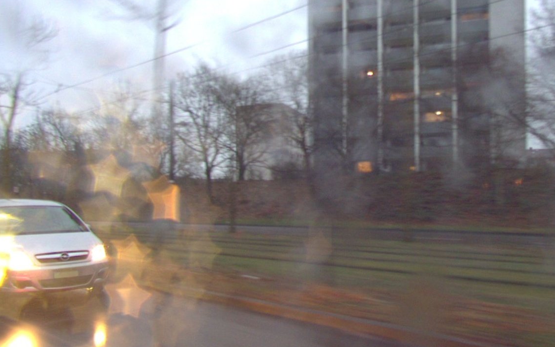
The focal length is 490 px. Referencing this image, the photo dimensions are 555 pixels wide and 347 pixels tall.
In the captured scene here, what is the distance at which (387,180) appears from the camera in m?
35.6

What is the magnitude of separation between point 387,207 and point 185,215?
20.9 meters

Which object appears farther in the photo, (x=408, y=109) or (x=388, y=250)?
(x=408, y=109)

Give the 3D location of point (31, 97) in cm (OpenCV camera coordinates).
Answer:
(-854, -255, 1853)

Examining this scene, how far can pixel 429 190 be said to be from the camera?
31.0 meters

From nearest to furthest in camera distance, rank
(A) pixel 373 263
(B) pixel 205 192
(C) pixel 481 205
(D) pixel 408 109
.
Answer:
(A) pixel 373 263 < (D) pixel 408 109 < (C) pixel 481 205 < (B) pixel 205 192

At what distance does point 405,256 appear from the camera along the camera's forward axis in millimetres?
12323

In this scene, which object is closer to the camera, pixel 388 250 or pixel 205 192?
pixel 388 250

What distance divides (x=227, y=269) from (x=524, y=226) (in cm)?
1839

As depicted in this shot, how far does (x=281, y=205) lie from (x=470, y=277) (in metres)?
30.6

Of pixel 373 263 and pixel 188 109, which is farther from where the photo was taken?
pixel 188 109

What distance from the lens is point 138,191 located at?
60.2m

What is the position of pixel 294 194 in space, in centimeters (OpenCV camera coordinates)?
(143, 169, 3989)

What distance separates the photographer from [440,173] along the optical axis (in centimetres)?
3274

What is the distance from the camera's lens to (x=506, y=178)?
93.1 ft

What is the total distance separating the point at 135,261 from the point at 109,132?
42880 mm

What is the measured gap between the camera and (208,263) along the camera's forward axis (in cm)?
1137

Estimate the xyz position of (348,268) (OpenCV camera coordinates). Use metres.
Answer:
(1.51, 1.95, 10.23)

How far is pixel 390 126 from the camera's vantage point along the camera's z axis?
3713cm

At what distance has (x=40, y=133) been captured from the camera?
3984 centimetres

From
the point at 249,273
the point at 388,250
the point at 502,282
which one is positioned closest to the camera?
the point at 502,282

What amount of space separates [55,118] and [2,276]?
3467 cm

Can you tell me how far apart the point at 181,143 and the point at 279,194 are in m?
10.3
